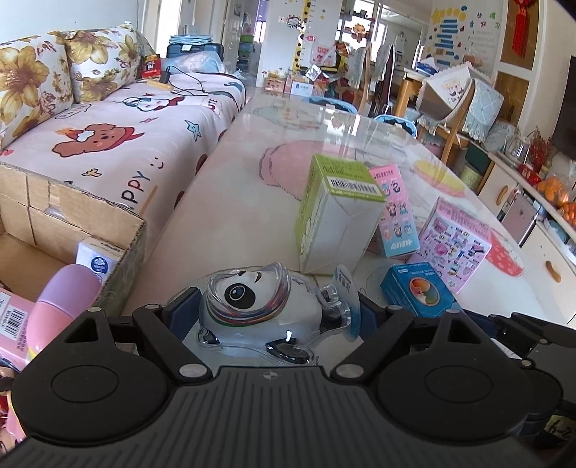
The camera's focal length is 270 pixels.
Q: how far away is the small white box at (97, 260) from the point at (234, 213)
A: Approximately 0.139 meters
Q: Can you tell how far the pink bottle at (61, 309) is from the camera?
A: Approximately 0.097 meters
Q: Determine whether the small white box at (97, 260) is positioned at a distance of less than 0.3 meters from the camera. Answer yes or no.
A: Yes
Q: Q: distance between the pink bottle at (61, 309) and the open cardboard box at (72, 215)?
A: Approximately 0.106 meters
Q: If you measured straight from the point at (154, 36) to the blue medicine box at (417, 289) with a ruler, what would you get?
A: Approximately 2.832 meters
